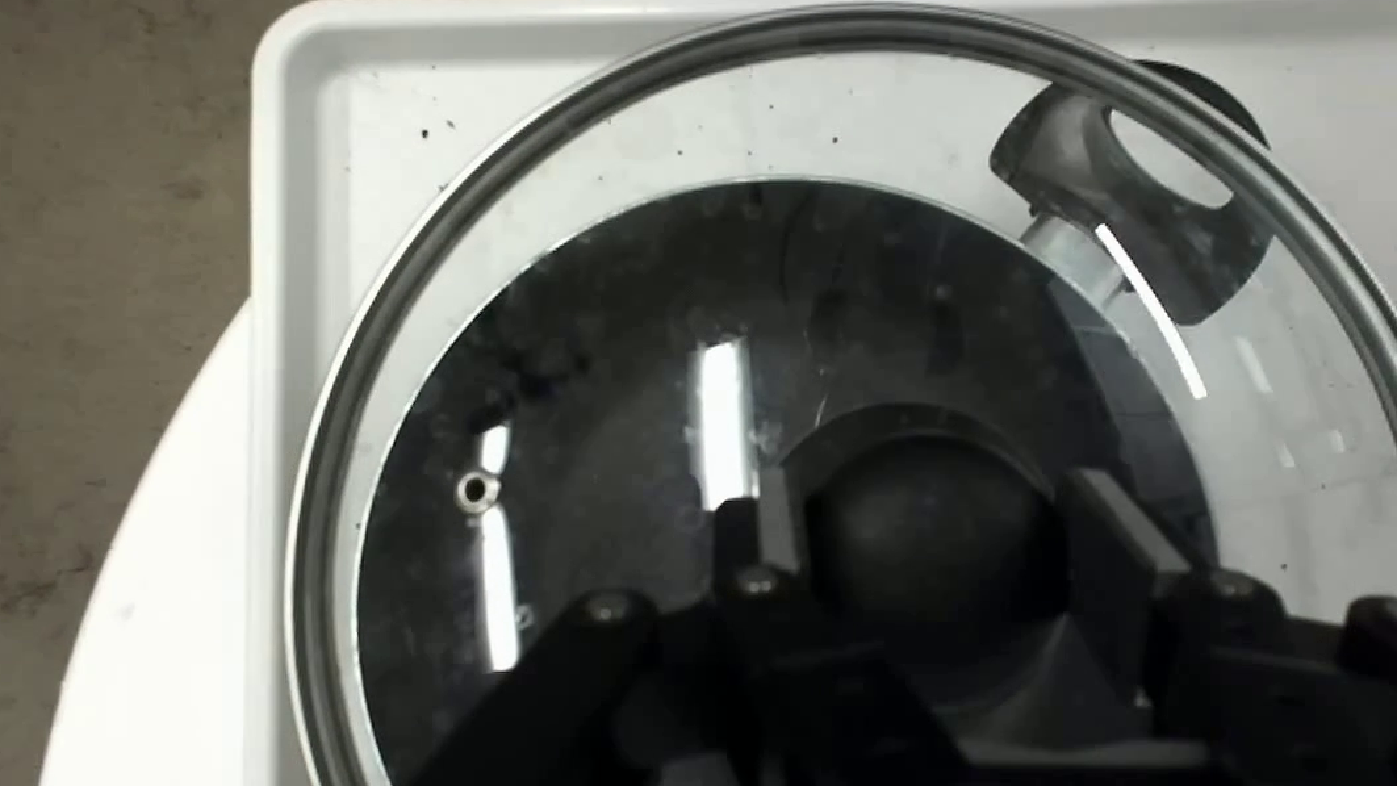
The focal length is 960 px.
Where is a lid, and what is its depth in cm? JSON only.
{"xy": [868, 216], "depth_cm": 23.0}
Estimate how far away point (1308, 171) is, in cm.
39.6
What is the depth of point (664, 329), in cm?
22.5
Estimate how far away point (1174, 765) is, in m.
0.097
